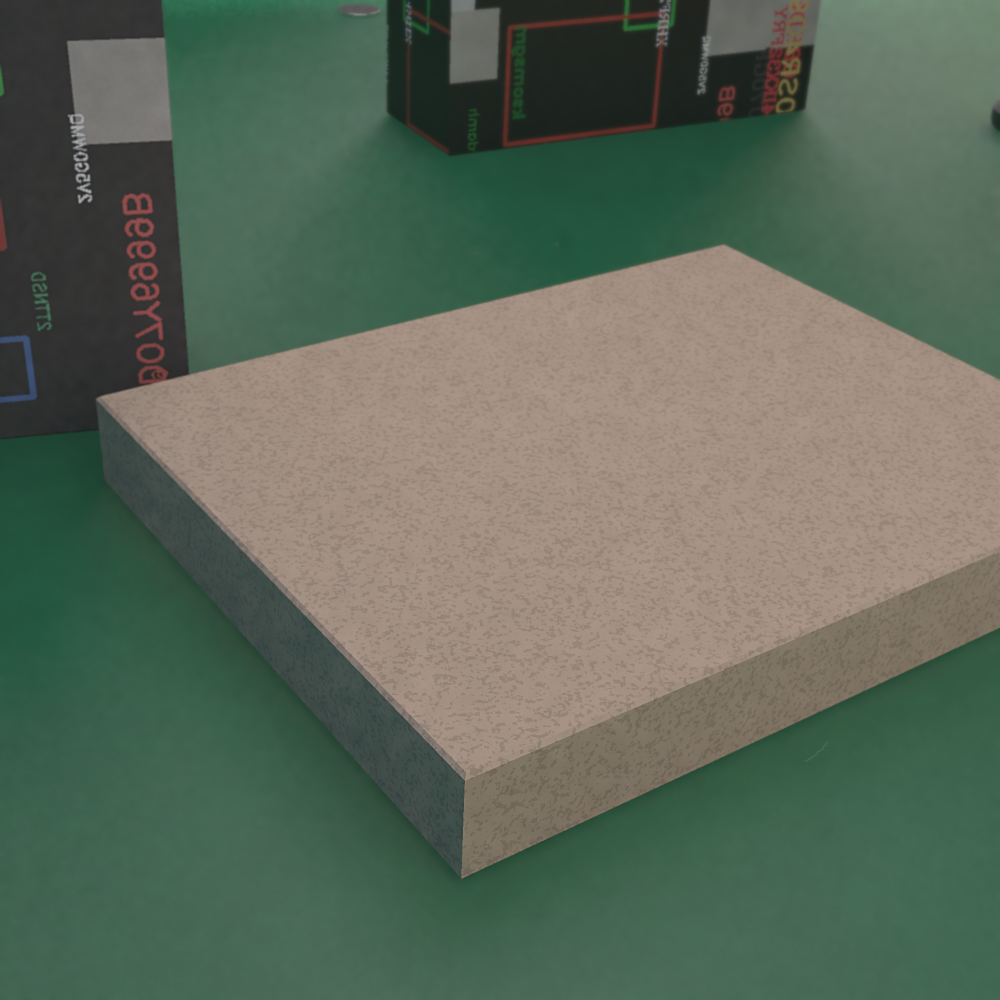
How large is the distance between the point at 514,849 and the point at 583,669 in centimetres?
3.4

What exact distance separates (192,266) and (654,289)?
155 mm

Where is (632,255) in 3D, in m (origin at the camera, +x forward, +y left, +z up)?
(0.514, -0.044, 0.082)

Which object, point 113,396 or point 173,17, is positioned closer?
point 113,396

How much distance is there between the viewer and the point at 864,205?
0.564 metres

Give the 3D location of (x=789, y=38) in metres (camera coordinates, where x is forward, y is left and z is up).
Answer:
(0.641, -0.121, 0.193)

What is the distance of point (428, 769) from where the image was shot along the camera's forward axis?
10.37 inches

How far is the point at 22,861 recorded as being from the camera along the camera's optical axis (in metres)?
0.265

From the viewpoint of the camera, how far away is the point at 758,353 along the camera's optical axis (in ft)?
1.300

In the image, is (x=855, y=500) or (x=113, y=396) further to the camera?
(x=113, y=396)

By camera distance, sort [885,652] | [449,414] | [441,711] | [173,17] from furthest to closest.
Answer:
[173,17]
[449,414]
[885,652]
[441,711]

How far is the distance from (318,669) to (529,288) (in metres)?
0.222

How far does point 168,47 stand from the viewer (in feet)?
2.332

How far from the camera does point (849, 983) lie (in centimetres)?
24.9

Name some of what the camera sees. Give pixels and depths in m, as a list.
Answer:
- box (578, 530): 0.319 m

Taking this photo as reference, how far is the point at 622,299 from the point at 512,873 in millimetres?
199

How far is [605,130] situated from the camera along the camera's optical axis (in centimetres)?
62.0

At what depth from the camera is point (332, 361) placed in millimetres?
383
